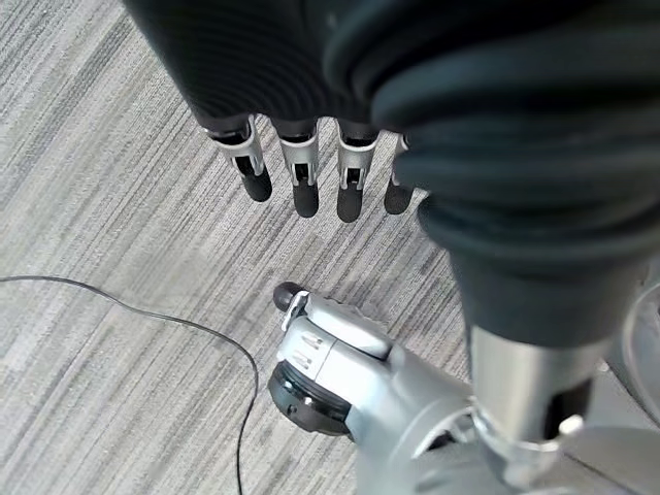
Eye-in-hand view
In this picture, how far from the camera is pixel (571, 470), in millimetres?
About 143 mm
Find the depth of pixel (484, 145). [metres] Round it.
About 0.05 m
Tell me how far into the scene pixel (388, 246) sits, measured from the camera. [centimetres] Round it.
About 59 cm
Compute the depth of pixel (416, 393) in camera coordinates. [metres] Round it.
About 0.26 m
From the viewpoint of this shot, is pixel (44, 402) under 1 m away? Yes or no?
Yes
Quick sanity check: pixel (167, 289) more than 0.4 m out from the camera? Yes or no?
Yes
